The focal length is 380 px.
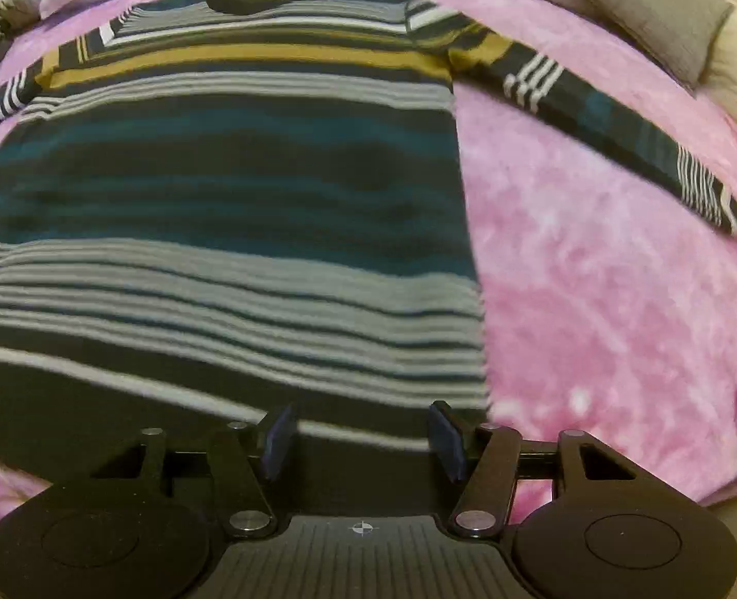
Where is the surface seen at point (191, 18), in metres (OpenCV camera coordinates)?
(-0.221, -0.360, 0.353)

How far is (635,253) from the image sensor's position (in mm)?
224

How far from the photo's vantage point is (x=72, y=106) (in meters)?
0.246

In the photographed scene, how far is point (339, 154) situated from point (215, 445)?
19.1 cm

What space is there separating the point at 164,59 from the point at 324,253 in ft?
0.966

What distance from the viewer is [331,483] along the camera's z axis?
0.148m

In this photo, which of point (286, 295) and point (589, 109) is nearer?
point (286, 295)

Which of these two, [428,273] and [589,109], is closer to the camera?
[428,273]

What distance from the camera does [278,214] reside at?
201 millimetres

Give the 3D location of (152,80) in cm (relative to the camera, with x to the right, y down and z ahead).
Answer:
(-19.1, -19.9, 26.5)

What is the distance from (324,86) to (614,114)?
297 mm

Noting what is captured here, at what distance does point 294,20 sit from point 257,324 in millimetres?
354

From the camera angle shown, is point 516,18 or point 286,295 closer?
point 286,295

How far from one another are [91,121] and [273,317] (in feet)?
0.817

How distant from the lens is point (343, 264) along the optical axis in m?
0.192

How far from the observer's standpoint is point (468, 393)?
16.7 centimetres

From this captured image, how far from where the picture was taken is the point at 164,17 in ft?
1.176

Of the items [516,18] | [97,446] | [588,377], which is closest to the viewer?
[97,446]

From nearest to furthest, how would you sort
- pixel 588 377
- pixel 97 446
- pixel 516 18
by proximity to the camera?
pixel 97 446 < pixel 588 377 < pixel 516 18

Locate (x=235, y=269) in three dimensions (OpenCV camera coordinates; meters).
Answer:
(-0.066, -0.016, 0.185)

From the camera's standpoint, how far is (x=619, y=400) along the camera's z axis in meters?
0.175

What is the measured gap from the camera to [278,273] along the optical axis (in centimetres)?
18.6

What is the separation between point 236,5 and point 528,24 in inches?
15.41
